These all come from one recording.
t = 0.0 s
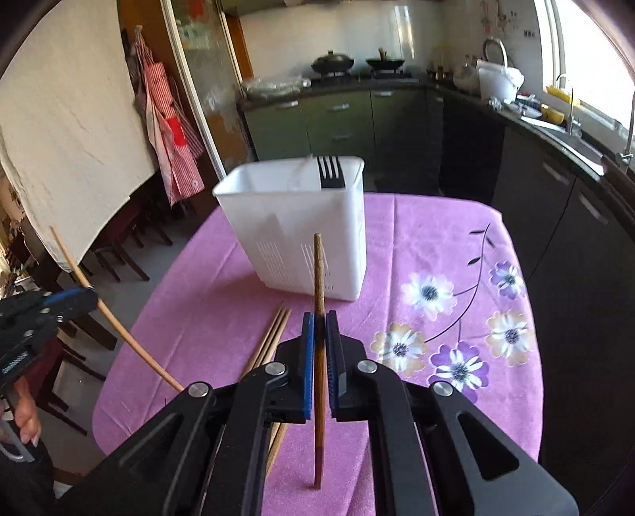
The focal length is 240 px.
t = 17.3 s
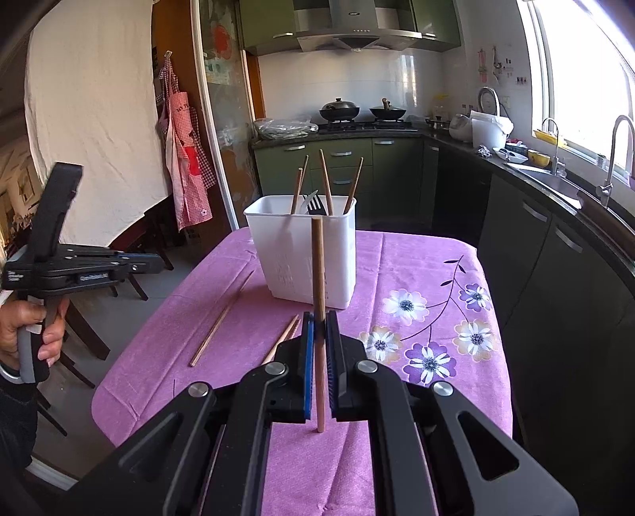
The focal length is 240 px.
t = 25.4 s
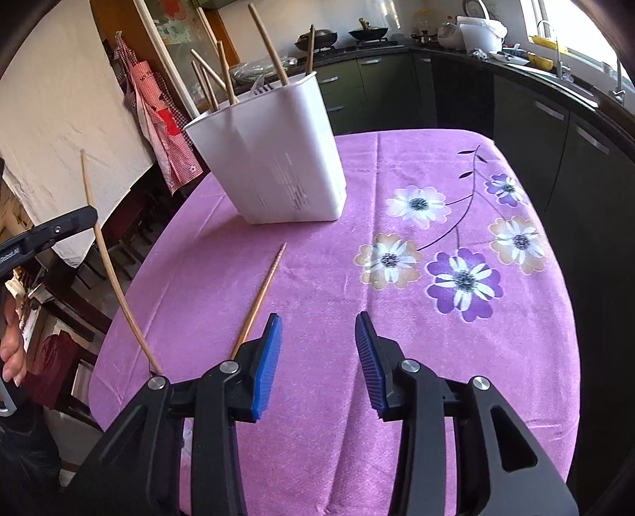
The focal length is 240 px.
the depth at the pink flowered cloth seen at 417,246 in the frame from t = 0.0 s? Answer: 33.6 cm
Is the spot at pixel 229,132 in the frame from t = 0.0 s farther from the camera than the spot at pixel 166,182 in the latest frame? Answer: yes
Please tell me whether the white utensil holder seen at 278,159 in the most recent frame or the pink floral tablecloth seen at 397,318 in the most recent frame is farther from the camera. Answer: the white utensil holder
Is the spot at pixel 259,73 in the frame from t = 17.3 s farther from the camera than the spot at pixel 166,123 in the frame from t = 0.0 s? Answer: yes
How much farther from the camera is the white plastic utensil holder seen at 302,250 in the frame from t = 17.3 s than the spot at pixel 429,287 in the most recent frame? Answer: 12.6 cm
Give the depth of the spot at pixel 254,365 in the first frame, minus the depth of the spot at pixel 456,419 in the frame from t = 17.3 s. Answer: 20.6 cm
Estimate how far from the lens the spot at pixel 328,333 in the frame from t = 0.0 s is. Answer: 10.1 cm
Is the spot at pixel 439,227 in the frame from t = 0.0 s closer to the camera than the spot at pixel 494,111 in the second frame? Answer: yes
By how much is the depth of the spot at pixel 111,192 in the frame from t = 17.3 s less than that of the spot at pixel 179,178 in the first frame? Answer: 32.0 cm
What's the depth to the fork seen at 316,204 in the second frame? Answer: 33.5 cm
